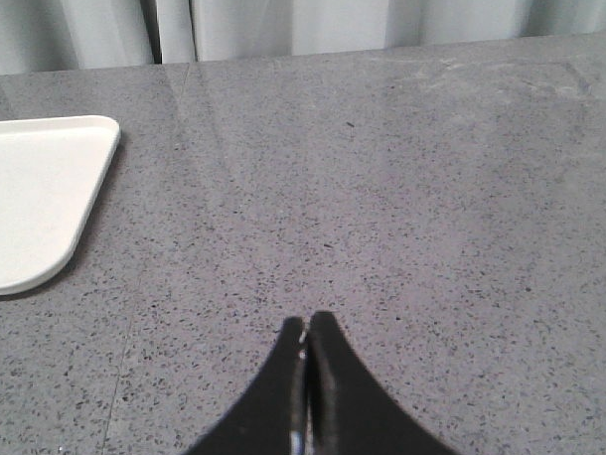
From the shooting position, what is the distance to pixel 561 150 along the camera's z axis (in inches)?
16.09

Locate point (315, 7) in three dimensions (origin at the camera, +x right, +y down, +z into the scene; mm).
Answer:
(15, -265, 588)

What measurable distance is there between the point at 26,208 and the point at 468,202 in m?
0.328

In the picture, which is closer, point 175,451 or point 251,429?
point 251,429

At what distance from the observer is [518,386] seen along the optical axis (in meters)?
0.244

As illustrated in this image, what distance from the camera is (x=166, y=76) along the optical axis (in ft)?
1.842

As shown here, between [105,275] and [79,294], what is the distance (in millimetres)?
19

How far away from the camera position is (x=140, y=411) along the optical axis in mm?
241

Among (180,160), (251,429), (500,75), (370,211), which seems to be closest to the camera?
(251,429)

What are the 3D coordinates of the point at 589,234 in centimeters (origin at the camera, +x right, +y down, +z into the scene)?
(19.1, 0.5, 32.7)

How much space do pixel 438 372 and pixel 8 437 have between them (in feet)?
0.688

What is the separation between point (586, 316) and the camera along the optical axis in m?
0.276

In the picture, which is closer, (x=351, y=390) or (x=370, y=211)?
(x=351, y=390)

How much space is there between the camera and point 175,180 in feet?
1.302

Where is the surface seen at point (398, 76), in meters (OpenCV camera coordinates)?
(0.106, -0.167, 0.540)

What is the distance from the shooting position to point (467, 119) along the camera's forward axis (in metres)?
0.458

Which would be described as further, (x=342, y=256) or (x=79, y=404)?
(x=342, y=256)

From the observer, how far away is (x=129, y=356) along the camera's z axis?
0.874 ft

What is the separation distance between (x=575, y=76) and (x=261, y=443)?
57.6 cm

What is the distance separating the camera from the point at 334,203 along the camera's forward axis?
366 millimetres

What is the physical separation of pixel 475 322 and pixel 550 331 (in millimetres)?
39

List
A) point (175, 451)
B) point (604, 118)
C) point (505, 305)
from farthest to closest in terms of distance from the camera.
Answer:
point (604, 118)
point (505, 305)
point (175, 451)

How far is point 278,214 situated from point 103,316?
0.135 meters
